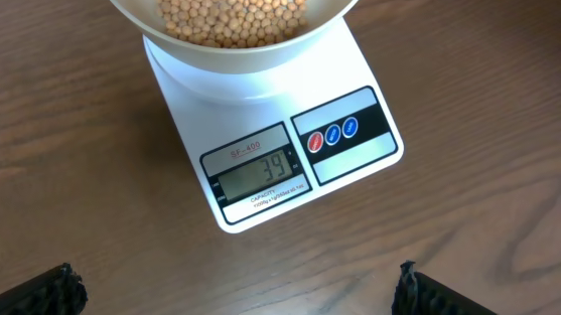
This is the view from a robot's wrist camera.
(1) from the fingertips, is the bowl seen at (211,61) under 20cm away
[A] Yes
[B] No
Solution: [A]
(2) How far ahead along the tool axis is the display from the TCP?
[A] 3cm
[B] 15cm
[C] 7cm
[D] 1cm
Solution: [B]
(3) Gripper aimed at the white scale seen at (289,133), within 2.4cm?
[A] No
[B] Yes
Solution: [A]
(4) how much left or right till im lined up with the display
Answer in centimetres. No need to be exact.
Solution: right: 2cm
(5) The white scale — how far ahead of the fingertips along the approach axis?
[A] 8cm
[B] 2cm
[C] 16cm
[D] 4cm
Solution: [C]
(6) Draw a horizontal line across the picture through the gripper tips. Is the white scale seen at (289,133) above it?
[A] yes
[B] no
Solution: [A]
